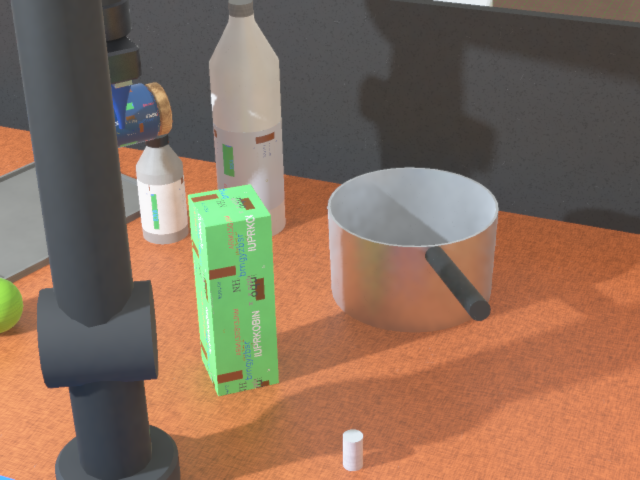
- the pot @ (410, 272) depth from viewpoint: 1.30 m
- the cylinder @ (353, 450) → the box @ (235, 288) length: 0.20 m
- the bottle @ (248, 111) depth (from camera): 1.45 m
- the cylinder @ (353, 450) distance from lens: 1.13 m
